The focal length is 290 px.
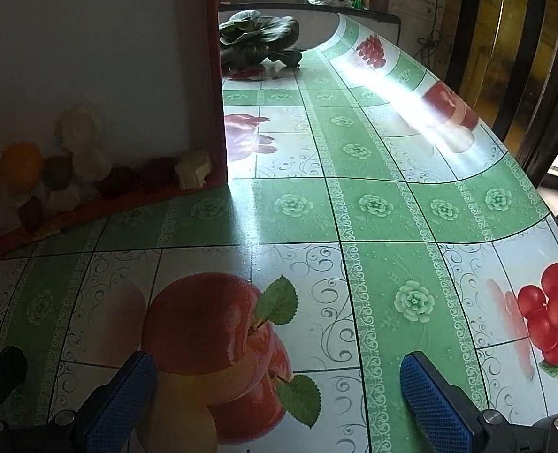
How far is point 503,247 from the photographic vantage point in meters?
0.151

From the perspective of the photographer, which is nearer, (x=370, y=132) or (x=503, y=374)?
(x=503, y=374)

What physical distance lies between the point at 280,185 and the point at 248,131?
0.086 meters

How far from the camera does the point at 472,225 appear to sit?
167mm

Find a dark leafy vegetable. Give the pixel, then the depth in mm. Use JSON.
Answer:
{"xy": [260, 37], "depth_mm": 370}

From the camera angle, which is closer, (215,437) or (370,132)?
(215,437)

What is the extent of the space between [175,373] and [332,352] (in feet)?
0.221

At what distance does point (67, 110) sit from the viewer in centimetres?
12.9

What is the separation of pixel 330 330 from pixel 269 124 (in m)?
0.200

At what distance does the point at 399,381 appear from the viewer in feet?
0.331

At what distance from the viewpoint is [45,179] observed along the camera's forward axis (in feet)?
0.477

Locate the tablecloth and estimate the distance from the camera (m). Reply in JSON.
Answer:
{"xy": [365, 222], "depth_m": 0.166}

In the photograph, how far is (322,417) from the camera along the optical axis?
92 mm

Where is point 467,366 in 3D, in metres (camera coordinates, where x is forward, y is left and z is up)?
(0.103, -0.090, -0.061)

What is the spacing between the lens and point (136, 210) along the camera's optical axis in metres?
0.174

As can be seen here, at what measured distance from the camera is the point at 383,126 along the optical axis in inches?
10.26

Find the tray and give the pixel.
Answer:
(84, 35)

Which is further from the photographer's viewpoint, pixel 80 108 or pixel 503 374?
pixel 80 108

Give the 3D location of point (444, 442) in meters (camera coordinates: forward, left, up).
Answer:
(0.059, -0.052, -0.063)

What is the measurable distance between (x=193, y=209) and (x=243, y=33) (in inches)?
13.75
